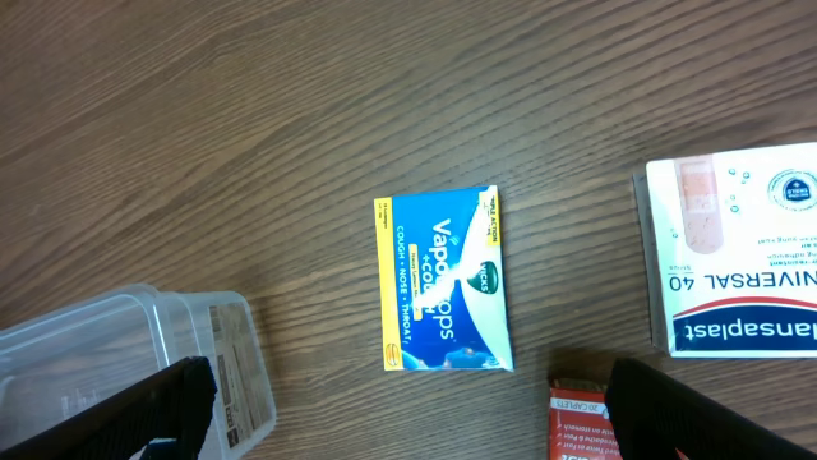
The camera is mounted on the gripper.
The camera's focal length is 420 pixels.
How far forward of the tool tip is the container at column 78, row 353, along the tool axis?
About 21.6 centimeters

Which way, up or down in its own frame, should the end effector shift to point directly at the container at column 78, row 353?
Down

